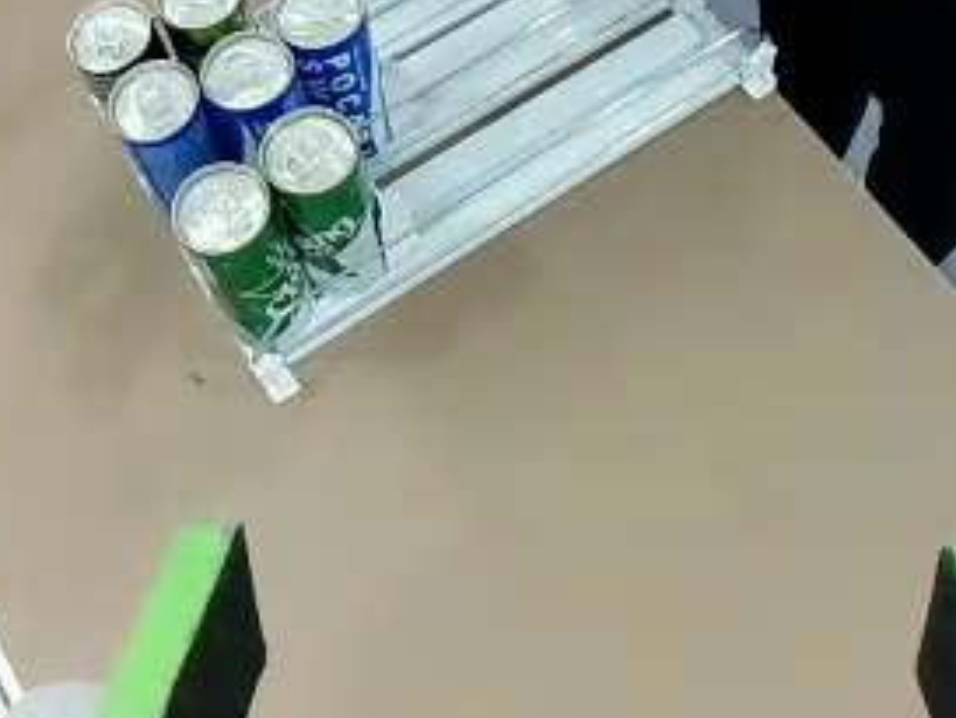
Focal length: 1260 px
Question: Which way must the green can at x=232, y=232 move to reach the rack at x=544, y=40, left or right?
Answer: Right.

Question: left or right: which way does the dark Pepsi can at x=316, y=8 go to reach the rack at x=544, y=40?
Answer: Right.

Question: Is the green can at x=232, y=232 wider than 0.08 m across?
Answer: No.

